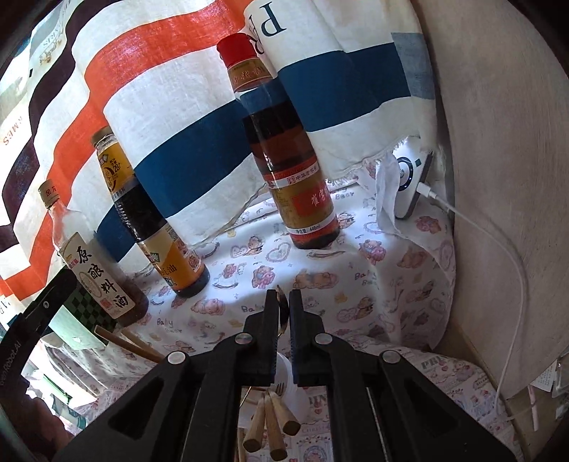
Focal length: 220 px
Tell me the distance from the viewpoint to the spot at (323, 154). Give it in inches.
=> I'd say 7.5 in.
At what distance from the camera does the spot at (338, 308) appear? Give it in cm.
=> Approximately 25.7 cm.
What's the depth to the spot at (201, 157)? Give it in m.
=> That's 0.189 m.
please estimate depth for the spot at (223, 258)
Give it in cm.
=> I'd say 31.4 cm.
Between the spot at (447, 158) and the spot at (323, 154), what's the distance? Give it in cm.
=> About 13.7 cm, straight-line.
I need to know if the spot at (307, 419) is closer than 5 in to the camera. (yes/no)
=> No.
